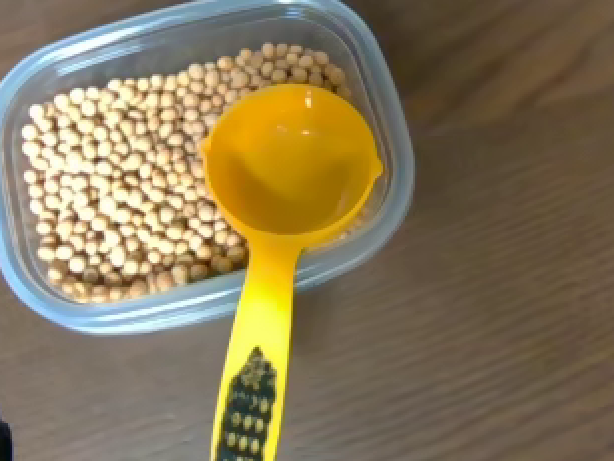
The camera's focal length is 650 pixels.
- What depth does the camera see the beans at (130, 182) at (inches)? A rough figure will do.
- Approximately 11 in.
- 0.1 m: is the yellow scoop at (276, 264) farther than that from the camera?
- yep
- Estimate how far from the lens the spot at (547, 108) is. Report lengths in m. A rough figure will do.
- Around 0.33 m.
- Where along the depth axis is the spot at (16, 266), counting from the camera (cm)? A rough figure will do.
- That's 24 cm.
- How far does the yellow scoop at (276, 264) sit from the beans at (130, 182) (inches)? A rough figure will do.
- ~3 in
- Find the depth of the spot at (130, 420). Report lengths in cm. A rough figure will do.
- The spot at (130, 420) sits about 30 cm away.
